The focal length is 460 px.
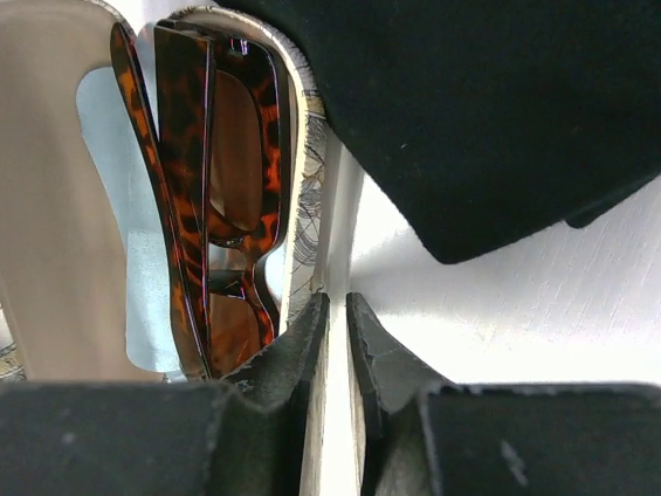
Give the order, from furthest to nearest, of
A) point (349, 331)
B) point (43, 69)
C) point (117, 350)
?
point (117, 350), point (349, 331), point (43, 69)

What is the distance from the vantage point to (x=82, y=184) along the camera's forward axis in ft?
0.427

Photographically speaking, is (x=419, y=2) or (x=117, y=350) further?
(x=117, y=350)

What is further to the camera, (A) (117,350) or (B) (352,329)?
(A) (117,350)

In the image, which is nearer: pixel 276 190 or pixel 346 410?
pixel 276 190

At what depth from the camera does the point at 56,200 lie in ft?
0.406

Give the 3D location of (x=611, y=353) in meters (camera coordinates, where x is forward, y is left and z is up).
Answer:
(0.111, -0.070, -0.026)

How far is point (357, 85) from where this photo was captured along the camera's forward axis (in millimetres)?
100

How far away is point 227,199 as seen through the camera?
12.8 centimetres

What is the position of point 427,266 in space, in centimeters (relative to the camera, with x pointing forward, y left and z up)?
(12.9, -2.8, -0.5)

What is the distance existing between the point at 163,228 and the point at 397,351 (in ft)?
0.254

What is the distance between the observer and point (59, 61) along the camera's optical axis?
0.108m

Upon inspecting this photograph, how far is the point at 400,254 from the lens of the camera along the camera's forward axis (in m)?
0.132

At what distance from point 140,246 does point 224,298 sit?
0.106 feet

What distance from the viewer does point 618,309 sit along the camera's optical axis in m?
0.105

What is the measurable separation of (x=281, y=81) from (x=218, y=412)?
0.086 meters

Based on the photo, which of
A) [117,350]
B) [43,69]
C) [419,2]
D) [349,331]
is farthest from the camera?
[117,350]

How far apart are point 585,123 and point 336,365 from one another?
0.116 meters

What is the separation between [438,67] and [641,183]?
42mm

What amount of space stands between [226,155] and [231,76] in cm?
2.0

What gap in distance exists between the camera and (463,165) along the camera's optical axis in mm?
93

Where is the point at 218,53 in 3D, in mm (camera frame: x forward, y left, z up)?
(107, 26, 46)

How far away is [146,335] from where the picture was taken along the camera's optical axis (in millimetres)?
158
